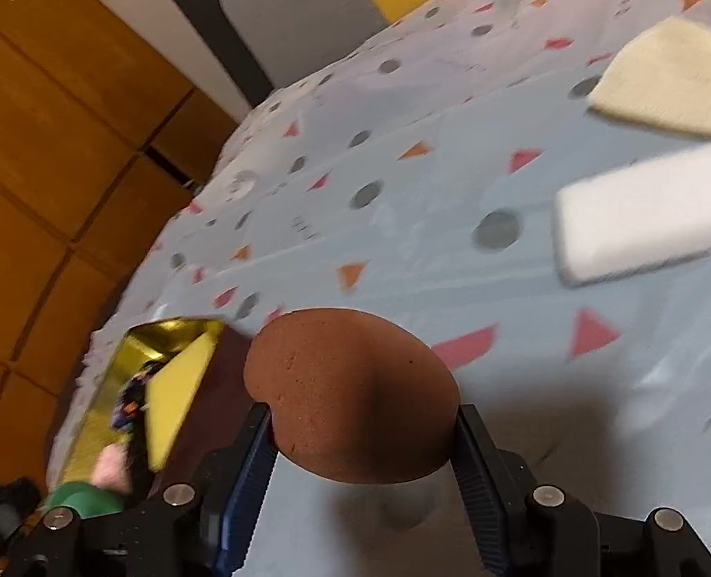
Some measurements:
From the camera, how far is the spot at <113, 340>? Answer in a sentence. The spot at <113, 340> sits about 64.6 centimetres away.
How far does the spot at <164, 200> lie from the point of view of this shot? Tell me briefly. Roughly 126.1 centimetres from the viewpoint.
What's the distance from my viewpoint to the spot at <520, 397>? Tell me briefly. Around 17.1 centimetres.
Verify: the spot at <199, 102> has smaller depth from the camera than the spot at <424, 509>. Nope.
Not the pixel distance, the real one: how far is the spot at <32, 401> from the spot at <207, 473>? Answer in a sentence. The distance is about 114.9 centimetres.
